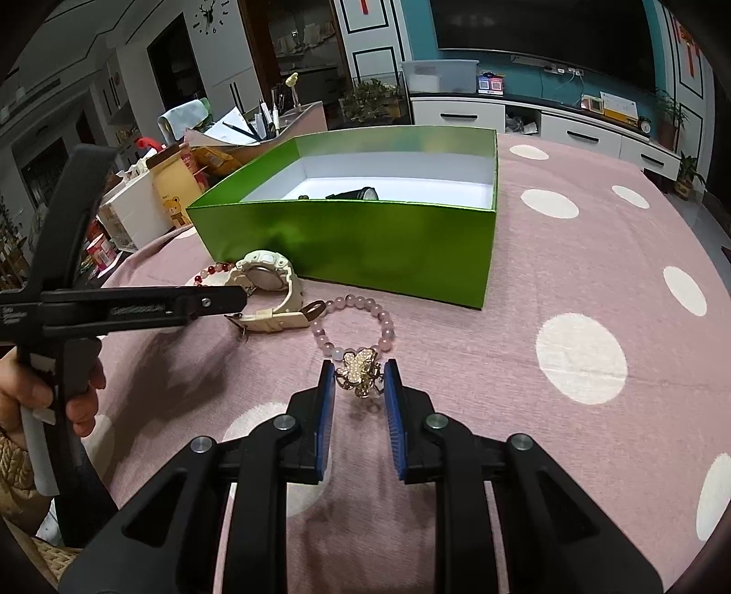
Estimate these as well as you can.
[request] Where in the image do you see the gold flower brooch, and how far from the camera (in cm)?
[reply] [359, 373], 12.4 centimeters
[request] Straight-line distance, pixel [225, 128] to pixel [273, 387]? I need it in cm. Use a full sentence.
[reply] As the crow flies, pixel [225, 128] to pixel [273, 387] is 58.2 centimeters.
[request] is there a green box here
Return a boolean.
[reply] True
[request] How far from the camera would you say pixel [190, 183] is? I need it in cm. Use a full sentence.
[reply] From where the picture was taken, pixel [190, 183] is about 36.3 centimeters away.
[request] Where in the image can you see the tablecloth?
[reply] [570, 283]
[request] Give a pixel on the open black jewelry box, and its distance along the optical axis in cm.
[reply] I can't tell, because I don't see any open black jewelry box.
